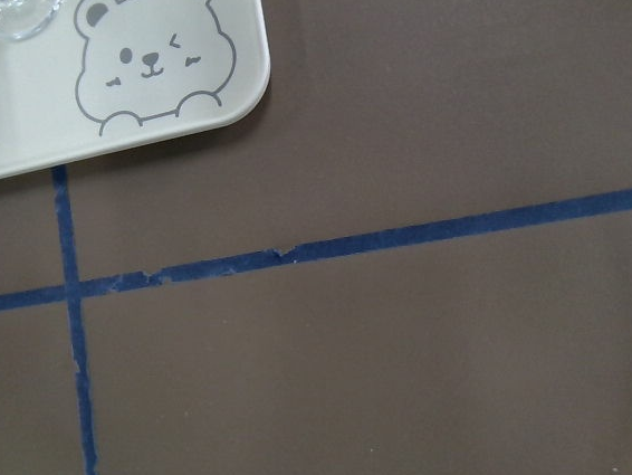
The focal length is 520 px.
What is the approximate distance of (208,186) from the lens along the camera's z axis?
294mm

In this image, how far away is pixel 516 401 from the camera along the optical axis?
0.258 m

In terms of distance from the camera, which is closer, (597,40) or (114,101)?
(597,40)

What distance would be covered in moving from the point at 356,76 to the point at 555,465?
0.220m

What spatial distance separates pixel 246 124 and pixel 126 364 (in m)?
0.155

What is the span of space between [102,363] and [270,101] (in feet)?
0.596

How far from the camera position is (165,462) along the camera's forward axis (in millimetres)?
294

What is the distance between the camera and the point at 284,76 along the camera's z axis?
0.287 meters

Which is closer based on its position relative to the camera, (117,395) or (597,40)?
(597,40)

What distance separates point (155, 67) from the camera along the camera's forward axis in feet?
0.988

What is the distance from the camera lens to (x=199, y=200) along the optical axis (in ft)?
0.966

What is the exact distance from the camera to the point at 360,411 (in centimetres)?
27.3

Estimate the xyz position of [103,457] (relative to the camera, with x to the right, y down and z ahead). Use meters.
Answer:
(-0.124, 0.128, 0.302)

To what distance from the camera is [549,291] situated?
256 millimetres

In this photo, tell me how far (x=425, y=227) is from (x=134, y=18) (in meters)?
0.212

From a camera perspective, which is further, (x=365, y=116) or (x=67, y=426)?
(x=67, y=426)

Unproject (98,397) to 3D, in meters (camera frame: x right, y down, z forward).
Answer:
(-0.127, 0.094, 0.303)

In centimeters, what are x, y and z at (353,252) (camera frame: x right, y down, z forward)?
(2.0, 0.8, 27.6)

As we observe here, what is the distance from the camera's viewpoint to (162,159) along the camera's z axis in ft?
0.984

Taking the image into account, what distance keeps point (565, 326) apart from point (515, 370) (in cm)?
3.2

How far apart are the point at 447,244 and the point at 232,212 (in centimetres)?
11.8
